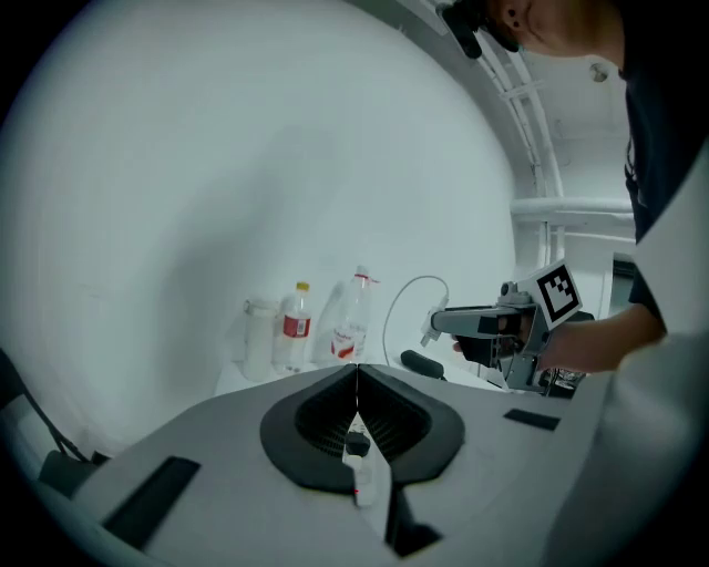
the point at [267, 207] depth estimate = 347 mm
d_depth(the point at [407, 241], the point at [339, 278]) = 100 mm
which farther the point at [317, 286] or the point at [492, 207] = the point at [492, 207]
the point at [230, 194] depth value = 299 mm
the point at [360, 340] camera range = 412 mm
